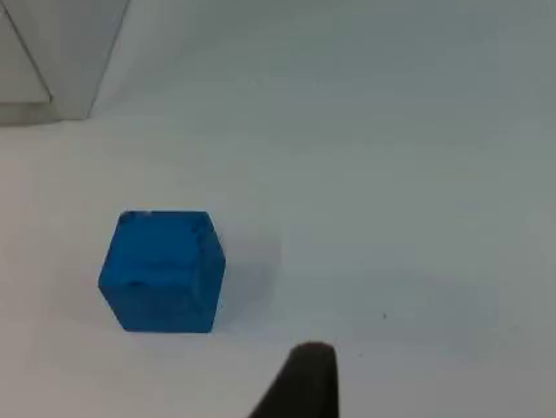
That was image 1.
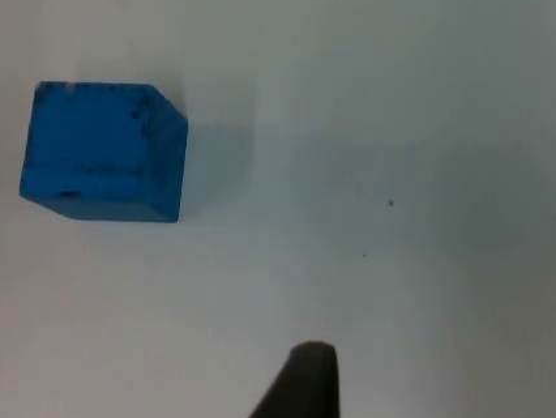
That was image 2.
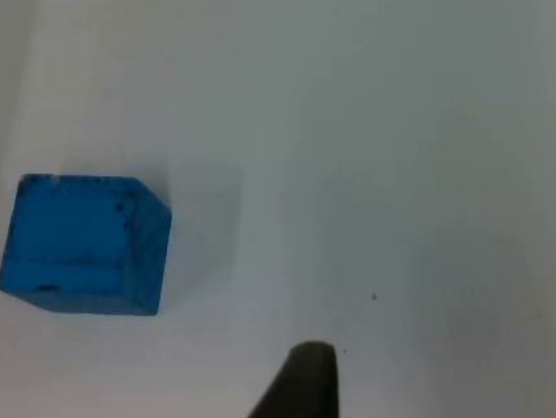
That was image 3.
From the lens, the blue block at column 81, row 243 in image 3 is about 32.4 cm away.
